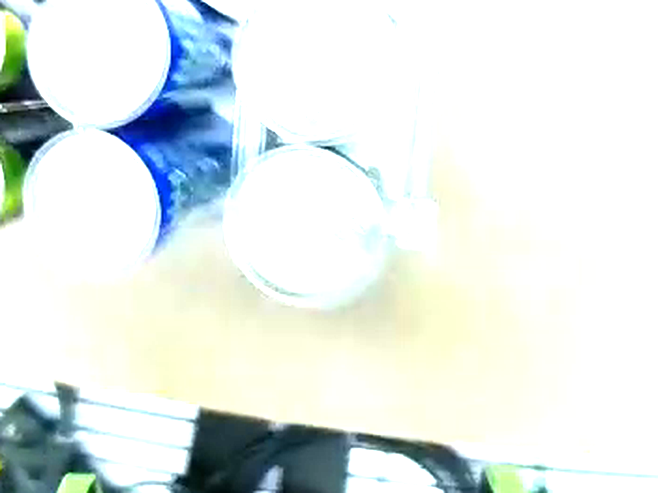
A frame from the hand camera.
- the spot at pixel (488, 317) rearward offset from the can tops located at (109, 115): 6.0 inches
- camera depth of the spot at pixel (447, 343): 14.7 inches
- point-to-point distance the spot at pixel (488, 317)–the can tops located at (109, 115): 9.3 inches
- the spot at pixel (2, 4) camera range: 9.3 inches
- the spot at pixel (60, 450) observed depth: 22.5 inches
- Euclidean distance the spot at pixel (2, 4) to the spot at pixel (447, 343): 11.0 inches
